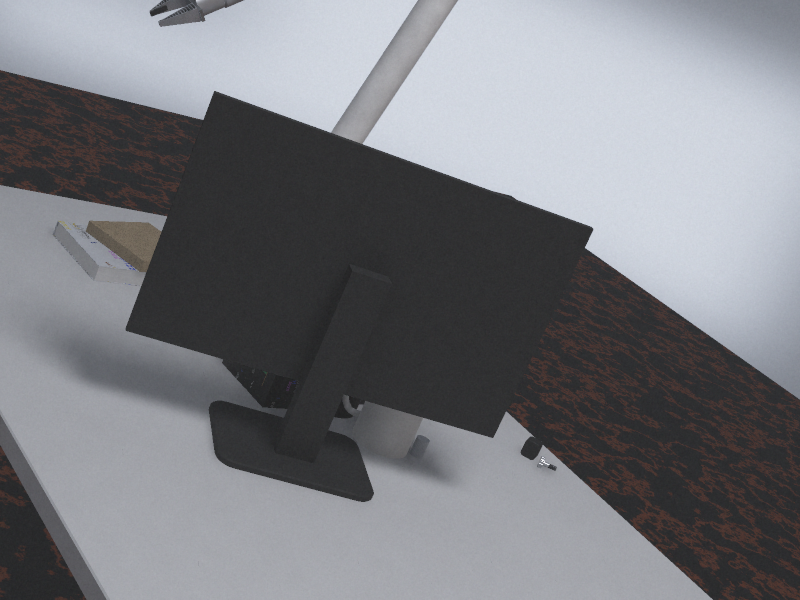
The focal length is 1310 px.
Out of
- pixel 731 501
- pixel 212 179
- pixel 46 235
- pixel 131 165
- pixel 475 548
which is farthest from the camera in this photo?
pixel 131 165

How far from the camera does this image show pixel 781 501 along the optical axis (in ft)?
16.911

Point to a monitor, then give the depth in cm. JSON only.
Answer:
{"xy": [347, 288], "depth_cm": 164.9}

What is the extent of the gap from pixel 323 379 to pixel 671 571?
2.010ft

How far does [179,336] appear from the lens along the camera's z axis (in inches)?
65.27

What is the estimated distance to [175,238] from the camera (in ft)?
5.271

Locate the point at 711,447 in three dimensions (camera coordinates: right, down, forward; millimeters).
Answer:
(1285, 609, 5421)

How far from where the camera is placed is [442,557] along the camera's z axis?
1.663m

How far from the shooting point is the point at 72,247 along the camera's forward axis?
6.866 feet

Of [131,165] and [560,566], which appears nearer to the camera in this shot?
[560,566]

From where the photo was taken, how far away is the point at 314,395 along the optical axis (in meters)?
1.698

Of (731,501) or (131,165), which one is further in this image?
(131,165)

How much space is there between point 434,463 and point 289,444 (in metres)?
0.285

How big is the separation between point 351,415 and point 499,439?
28.7 cm

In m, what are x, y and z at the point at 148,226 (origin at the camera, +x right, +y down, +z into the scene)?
(-0.425, -0.124, 2.220)

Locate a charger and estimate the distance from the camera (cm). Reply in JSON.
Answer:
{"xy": [531, 448], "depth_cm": 207.8}

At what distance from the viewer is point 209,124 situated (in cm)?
156.0

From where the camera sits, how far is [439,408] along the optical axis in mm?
1773

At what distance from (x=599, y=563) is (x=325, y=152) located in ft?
2.299
